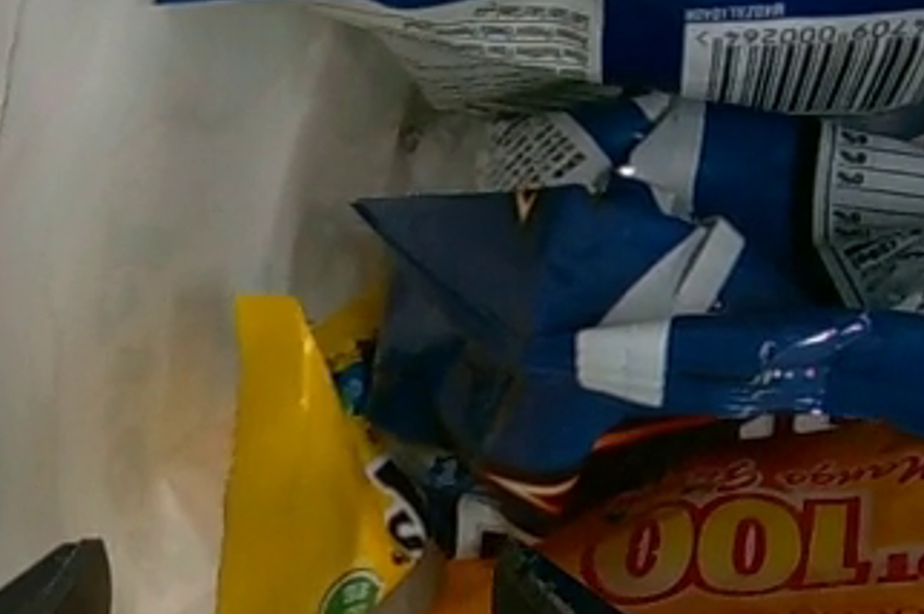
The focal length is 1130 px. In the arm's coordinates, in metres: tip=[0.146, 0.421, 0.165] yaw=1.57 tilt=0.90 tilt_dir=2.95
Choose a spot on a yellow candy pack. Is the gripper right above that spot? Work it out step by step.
Yellow candy pack: at (297, 517)
Going straight down, the gripper lands at: (265, 526)
Error right in the image ≈ 0.006 m
Error up in the image ≈ 0.001 m
Image right, in the arm's axes = (cos(yaw), sin(yaw)) = (cos(1.57), sin(1.57)) = (0.001, 1.000)
Image up, in the arm's axes = (-sin(yaw), cos(yaw)) = (-1.000, 0.001)
Move = error right · image right + error up · image up = 0.006 · (0.001, 1.000) + 0.001 · (-1.000, 0.001) = (-0.001, 0.006) m
Target = tip + move = (0.146, 0.421) + (-0.001, 0.006) = (0.145, 0.427) m
Distance to move = √((-0.001)² + 0.006²) = 0.006 m
Lined up (within 0.02 m)? 0.006 < 0.02, so yes
